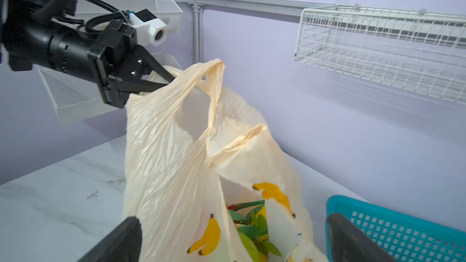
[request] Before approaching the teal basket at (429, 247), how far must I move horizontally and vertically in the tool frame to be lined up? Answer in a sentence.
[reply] To center the teal basket at (429, 247) on the tool axis, the gripper moves 33.7 cm to the right and 25.4 cm down.
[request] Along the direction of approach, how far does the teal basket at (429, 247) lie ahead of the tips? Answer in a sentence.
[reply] For the fingertips to be even with the teal basket, the arm must advance 13.6 cm.
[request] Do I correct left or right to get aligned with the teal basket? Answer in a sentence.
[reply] Relative to my fingers, the teal basket is on my right.
